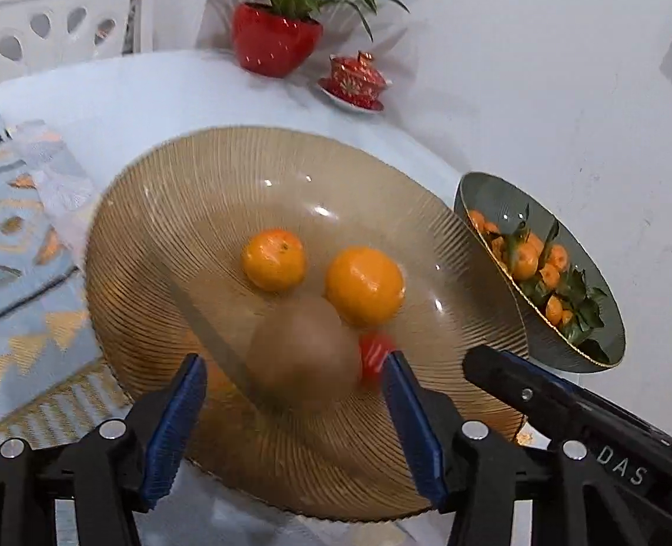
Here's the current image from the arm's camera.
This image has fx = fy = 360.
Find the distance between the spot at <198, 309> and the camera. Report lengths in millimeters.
211 mm

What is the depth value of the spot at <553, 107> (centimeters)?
44.5 cm

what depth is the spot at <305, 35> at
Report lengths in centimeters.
48.5 cm

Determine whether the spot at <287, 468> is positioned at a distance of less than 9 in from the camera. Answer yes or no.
yes

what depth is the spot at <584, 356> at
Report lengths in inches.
9.4 in

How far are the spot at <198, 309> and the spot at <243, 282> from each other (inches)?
1.6 in

